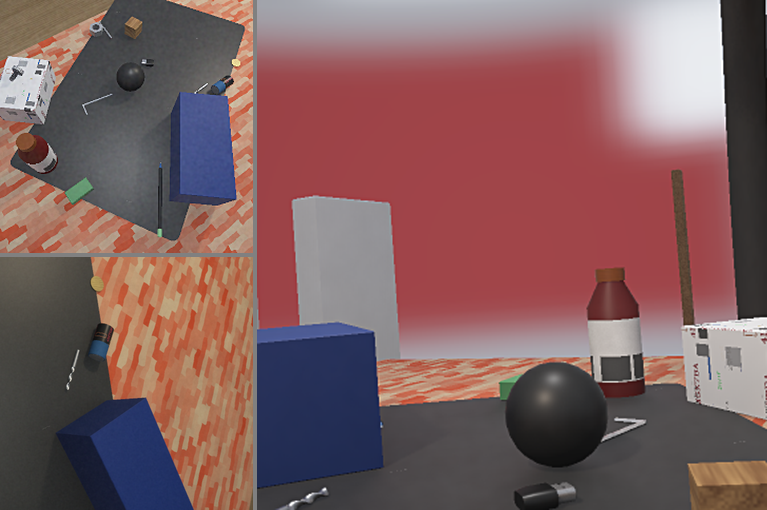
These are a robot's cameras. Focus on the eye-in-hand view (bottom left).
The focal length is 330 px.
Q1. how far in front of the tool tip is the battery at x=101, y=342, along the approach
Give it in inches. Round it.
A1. roughly 15in

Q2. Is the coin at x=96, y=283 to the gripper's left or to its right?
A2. left

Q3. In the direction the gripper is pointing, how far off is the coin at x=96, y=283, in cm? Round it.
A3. roughly 45cm

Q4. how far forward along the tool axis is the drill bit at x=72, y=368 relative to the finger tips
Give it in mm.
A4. roughly 369mm

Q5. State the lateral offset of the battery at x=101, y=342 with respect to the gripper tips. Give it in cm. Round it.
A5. left 3cm

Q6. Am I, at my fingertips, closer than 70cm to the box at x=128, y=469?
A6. yep

